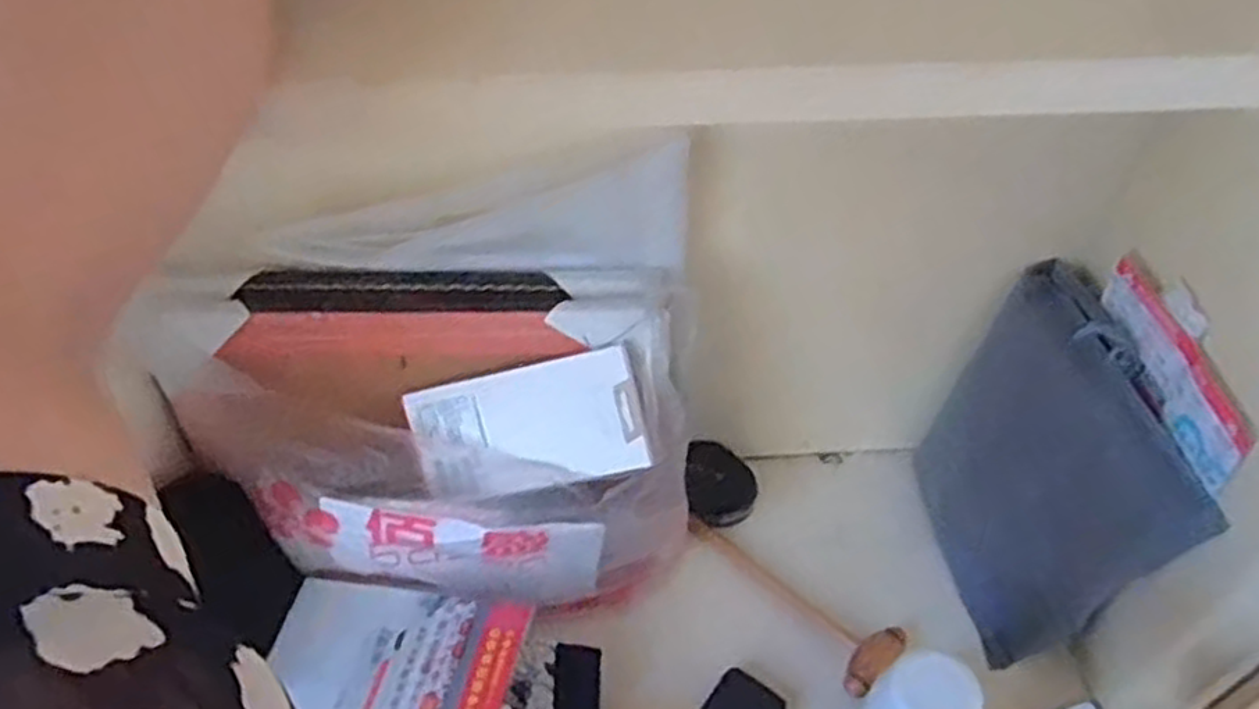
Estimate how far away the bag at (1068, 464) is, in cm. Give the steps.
Edges: (1021, 274), (1172, 561)
True size ≈ 26.5 cm
Size in pixels = √((1172 - 1021)² + (561 - 274)²) = 324 px
Focal length ≈ 910 px
Depth = focal length · true size / size in pixels = 910 · 26.5 / 324 = 74.4 cm
